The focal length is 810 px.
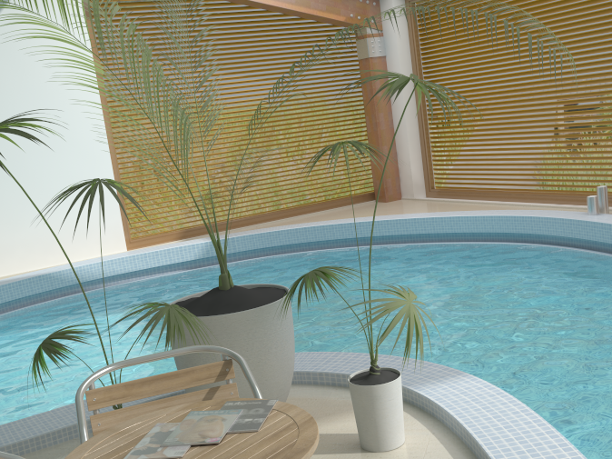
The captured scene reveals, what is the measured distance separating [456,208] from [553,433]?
756 cm

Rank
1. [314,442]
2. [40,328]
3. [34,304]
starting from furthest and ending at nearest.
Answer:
[34,304]
[40,328]
[314,442]

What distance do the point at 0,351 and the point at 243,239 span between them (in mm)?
3696

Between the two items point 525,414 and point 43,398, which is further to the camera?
point 43,398

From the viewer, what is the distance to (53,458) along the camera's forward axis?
4.10 meters

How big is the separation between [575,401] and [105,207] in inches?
295

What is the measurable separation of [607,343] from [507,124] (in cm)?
595

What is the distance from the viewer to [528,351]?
18.0ft

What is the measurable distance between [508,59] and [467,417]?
7875 mm

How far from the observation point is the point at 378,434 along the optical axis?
11.8 feet

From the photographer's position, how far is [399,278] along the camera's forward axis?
325 inches

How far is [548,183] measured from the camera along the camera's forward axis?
16.6m

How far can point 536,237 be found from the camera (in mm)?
9053

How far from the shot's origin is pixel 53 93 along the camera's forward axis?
10.2 meters

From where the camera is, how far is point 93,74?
34.3 feet

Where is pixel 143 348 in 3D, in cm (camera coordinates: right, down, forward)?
(-139, 102, 692)

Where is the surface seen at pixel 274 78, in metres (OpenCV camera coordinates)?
(-0.47, -2.27, 12.22)

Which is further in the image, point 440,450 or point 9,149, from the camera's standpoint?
point 9,149

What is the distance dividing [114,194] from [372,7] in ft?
31.5

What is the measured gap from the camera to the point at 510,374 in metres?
5.09

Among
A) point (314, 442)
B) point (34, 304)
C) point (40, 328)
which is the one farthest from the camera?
point (34, 304)

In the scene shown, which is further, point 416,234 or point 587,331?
point 416,234

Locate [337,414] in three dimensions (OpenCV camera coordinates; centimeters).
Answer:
(16, 96, 415)
